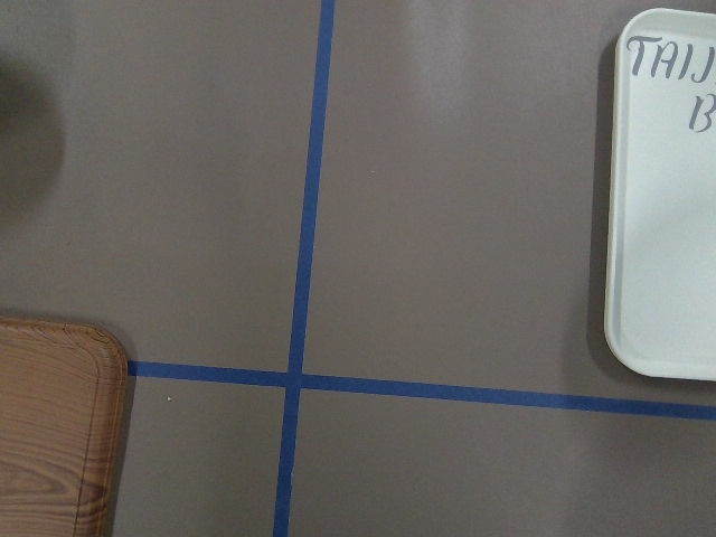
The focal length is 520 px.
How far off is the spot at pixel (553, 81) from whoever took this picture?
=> Maybe 38 centimeters.
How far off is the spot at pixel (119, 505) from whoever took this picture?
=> Maybe 35 centimeters.
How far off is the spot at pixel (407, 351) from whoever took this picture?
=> Maybe 37 centimeters.
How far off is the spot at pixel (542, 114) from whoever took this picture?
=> Maybe 38 centimeters.
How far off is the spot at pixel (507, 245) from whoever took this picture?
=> Maybe 37 centimeters.
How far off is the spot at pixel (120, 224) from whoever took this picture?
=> Maybe 36 centimeters.
